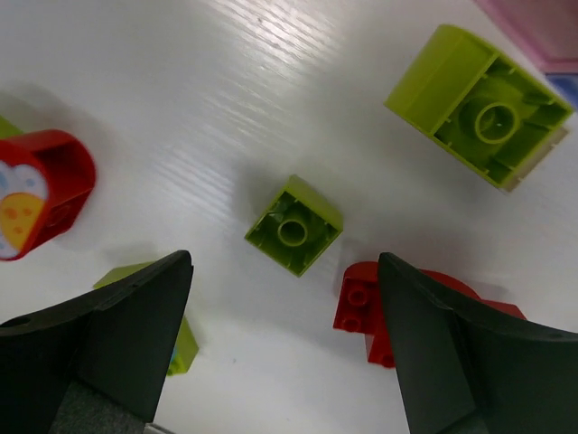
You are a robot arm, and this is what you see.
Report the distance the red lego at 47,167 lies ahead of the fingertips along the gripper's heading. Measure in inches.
1.2
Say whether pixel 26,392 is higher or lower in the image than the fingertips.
lower
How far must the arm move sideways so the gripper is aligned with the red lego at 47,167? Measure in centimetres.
left 10.3
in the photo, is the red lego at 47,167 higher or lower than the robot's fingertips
higher
